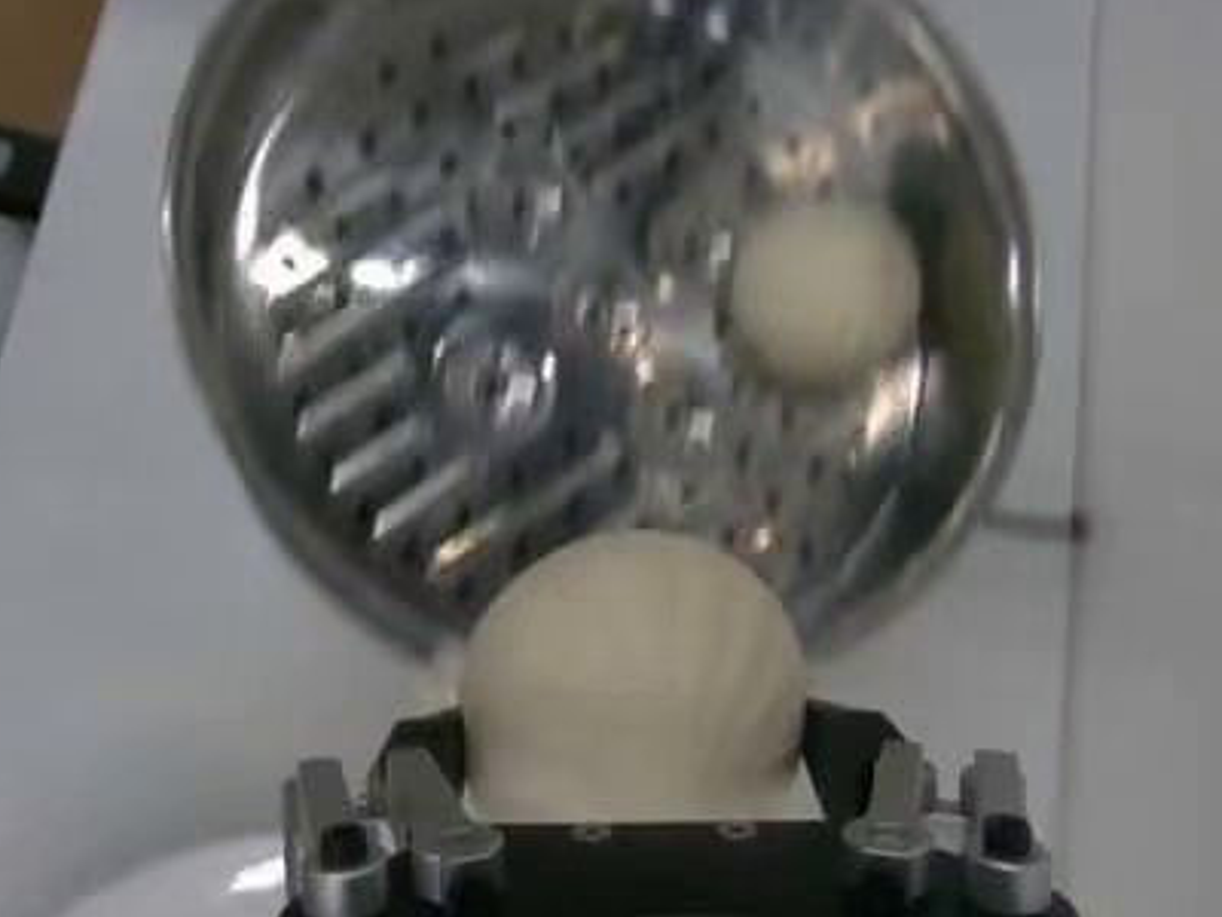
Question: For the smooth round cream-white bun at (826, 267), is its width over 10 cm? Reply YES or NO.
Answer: NO

